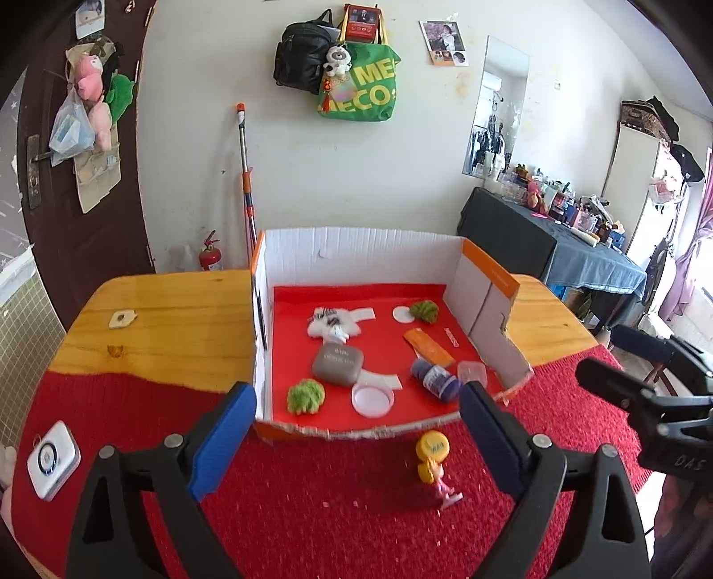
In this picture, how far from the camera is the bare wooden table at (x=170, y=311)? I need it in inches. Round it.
13 in

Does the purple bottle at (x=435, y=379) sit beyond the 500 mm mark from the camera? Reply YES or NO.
NO

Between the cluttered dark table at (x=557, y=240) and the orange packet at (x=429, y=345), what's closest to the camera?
The orange packet

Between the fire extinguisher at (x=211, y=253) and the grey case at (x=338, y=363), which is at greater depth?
The fire extinguisher

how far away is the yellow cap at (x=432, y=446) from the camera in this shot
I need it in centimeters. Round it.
22 cm

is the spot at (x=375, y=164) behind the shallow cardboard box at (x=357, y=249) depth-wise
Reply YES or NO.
YES

